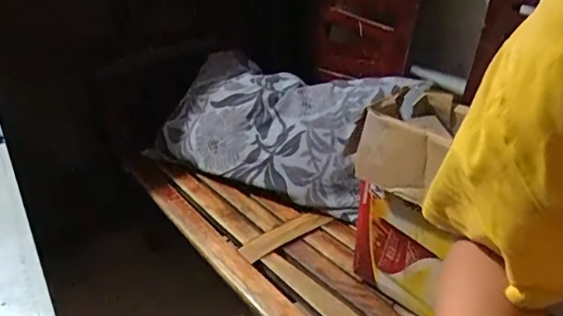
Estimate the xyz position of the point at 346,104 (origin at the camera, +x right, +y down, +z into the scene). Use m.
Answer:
(0.131, -0.109, 1.010)

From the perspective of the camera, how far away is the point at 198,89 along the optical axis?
3.729 ft

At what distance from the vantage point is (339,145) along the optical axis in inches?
36.94

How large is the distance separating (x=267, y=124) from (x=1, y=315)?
0.663m

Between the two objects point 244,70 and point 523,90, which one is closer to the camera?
point 523,90

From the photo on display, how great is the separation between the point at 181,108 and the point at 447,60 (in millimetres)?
565

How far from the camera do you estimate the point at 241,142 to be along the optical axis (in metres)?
1.017

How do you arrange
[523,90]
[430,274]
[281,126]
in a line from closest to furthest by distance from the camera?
[523,90] < [430,274] < [281,126]

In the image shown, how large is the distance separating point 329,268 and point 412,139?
0.295 metres

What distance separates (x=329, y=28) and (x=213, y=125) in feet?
1.481

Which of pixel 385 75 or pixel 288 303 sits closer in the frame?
pixel 288 303

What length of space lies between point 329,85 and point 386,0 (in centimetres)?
21.0

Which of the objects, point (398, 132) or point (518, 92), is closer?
point (518, 92)

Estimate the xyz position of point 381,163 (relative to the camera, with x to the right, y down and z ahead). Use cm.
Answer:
(12.6, 0.7, 62.9)

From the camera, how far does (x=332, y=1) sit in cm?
123.3

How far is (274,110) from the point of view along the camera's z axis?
41.29 inches

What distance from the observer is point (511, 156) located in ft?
0.871

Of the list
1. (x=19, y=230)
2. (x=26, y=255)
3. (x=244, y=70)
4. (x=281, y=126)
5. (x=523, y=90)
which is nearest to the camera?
(x=523, y=90)

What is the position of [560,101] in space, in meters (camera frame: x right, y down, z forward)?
(0.133, -0.027, 0.238)

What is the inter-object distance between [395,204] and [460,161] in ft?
1.154

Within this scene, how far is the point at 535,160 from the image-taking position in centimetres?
25.5

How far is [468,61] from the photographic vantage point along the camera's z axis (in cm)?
98.1

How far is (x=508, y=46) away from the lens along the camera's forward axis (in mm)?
283
